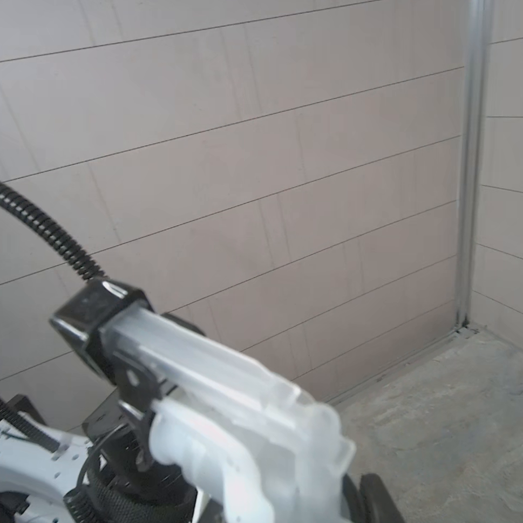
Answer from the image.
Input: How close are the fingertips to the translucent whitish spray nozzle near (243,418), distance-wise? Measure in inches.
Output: 1.0
